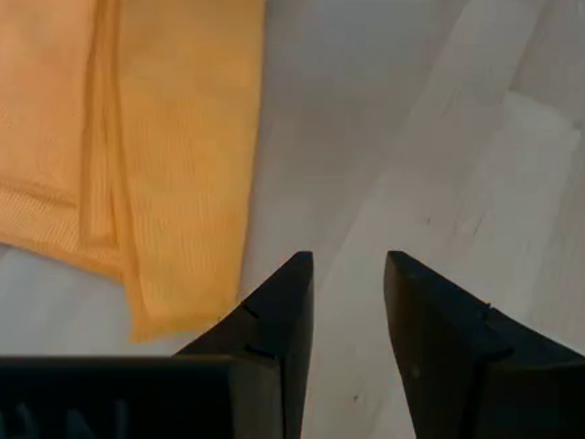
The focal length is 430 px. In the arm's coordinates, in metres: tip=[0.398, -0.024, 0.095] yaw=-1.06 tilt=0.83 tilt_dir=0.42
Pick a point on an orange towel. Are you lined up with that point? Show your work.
Orange towel: at (69, 66)
Where the gripper would land if lowered vertically: (310, 341)
Offset right in the image ≈ -0.137 m
Offset up in the image ≈ 0.148 m
Image right, in the arm's axes = (cos(yaw), sin(yaw)) = (cos(-1.06), sin(-1.06)) = (0.489, -0.872)
Image up, in the arm's axes = (-sin(yaw), cos(yaw)) = (0.872, 0.489)
Move = offset right · image right + offset up · image up = -0.137 · (0.489, -0.872) + 0.148 · (0.872, 0.489) = (0.062, 0.192) m
New position = tip + move = (0.398, -0.024) + (0.062, 0.192) = (0.460, 0.168) m
Distance to move = √(0.062² + 0.192²) = 0.202 m
Lined up (within 0.02 m)? 0.202 ≥ 0.02, so no
